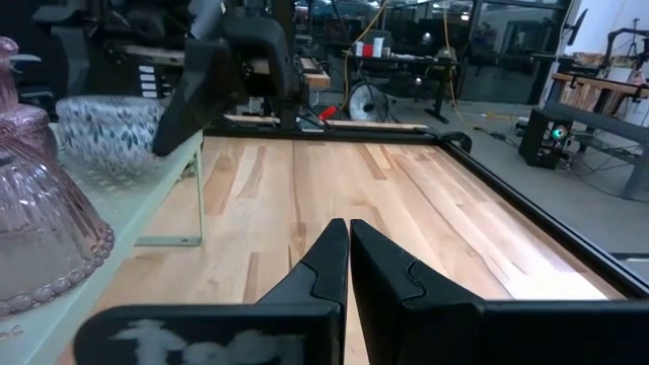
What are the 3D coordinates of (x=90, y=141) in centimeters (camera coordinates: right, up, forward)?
(-13.5, 2.3, 19.1)

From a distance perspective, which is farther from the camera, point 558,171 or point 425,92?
point 425,92

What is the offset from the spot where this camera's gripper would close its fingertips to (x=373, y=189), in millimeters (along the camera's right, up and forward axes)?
(75, 4, 442)

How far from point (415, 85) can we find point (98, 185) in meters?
4.836

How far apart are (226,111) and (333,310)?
0.240m

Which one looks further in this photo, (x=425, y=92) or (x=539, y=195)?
(x=425, y=92)

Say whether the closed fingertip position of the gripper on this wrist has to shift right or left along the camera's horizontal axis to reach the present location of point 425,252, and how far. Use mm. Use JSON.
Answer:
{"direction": "right", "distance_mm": 115}

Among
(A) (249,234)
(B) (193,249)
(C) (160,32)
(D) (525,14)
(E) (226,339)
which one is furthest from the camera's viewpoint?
(D) (525,14)

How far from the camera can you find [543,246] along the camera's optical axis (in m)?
0.428

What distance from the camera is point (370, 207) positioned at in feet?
1.626

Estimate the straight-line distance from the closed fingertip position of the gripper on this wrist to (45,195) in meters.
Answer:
0.124

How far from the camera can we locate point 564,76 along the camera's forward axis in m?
3.199

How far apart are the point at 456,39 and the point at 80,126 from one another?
505.7 cm

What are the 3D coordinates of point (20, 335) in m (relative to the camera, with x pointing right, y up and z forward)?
(-0.104, -0.053, 0.113)

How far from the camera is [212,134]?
730 mm

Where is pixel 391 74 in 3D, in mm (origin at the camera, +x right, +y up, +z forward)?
(934, 1420, 4429)

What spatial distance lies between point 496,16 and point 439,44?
781 millimetres

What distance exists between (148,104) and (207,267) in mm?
199

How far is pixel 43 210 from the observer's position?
12.9 centimetres

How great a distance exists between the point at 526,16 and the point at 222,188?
510.4 centimetres

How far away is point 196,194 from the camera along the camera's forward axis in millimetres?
488

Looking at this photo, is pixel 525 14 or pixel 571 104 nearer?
pixel 571 104

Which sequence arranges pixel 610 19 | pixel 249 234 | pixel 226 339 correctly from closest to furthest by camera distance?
1. pixel 226 339
2. pixel 249 234
3. pixel 610 19

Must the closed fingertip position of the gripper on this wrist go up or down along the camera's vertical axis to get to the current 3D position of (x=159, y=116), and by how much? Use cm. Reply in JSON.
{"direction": "up", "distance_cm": 5.9}

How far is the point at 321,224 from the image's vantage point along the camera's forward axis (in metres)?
0.441

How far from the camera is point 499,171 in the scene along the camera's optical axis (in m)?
2.940

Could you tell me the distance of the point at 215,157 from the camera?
62.4 cm
